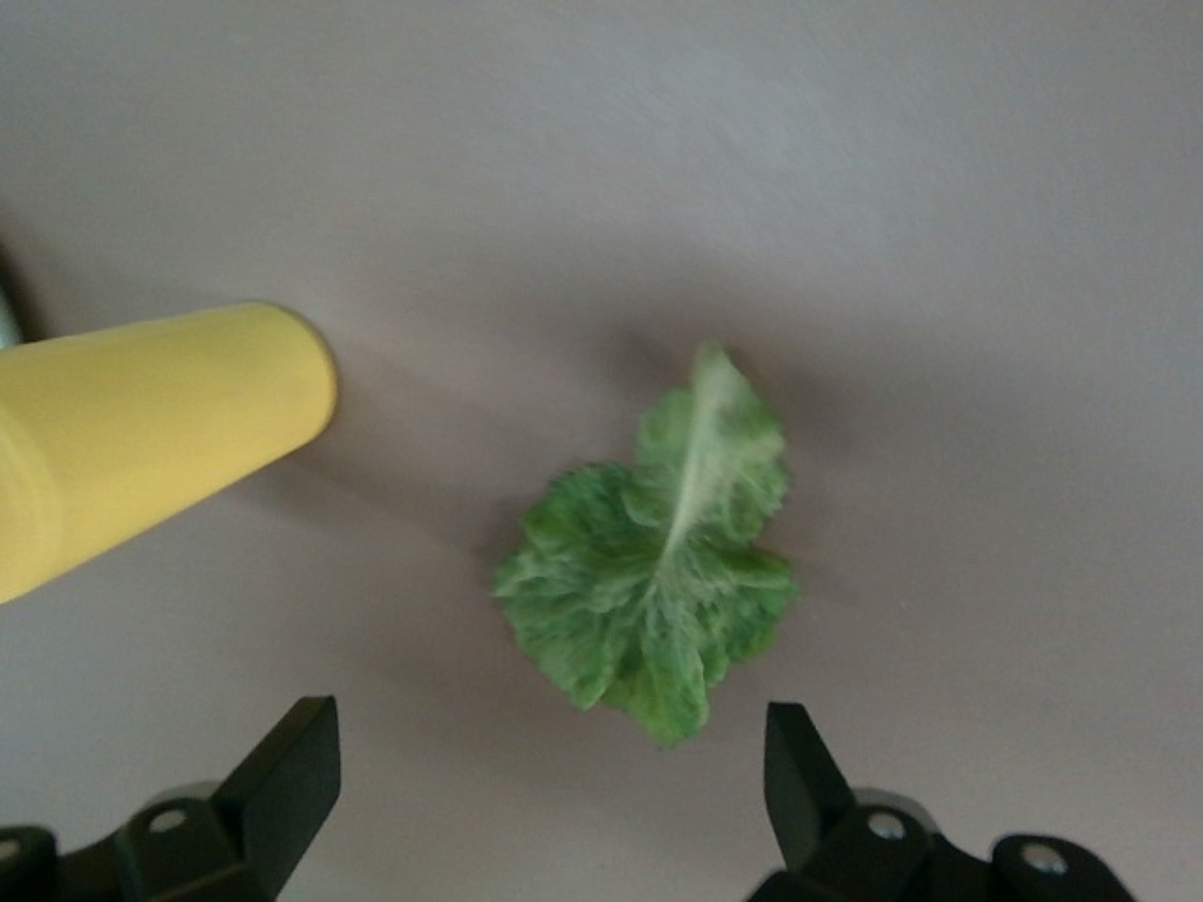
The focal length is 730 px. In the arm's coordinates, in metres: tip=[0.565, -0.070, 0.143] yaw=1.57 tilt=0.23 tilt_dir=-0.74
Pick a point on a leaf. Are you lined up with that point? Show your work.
Leaf: pixel (636, 590)
Going straight down, the gripper lands at: (627, 515)
Offset right in the image ≈ 0.004 m
Offset up in the image ≈ -0.034 m
Image right, in the arm's axes = (cos(yaw), sin(yaw)) = (cos(1.57), sin(1.57)) = (0.001, 1.000)
Image up, in the arm's axes = (-sin(yaw), cos(yaw)) = (-1.000, 0.001)
Move = offset right × image right + offset up × image up = 0.004 × (0.001, 1.000) + (-0.034) × (-1.000, 0.001) = (0.034, 0.004) m
New position = tip + move = (0.565, -0.070) + (0.034, 0.004) = (0.599, -0.066) m
Length of the move = √(0.034² + 0.004²) = 0.034 m
Lined up (within 0.02 m)? 0.034 ≥ 0.02, so no
